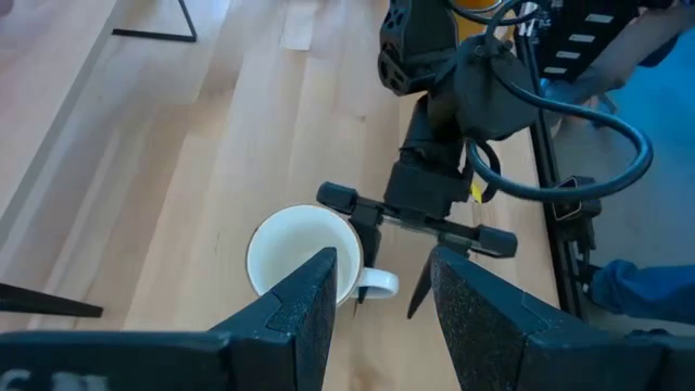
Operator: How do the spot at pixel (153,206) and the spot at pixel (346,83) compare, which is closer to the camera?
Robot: spot at pixel (153,206)
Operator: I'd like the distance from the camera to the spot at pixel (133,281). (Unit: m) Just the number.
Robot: 0.383
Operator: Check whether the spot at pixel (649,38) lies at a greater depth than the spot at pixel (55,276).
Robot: yes
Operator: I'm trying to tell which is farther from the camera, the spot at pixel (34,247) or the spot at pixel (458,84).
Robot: spot at pixel (34,247)
